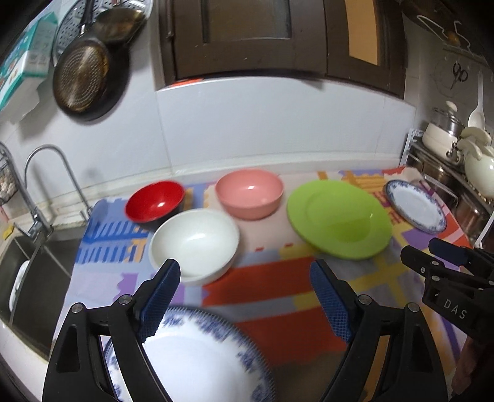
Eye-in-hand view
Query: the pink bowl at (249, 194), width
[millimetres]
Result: Looks like 118mm.
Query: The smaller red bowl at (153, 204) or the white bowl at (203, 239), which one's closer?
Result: The white bowl.
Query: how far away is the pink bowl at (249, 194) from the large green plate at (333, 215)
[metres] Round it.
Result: Looks like 0.17m.
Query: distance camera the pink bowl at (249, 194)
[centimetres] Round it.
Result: Estimated at 38cm.
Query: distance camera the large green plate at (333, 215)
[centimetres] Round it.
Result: Roughly 33cm from the viewpoint.
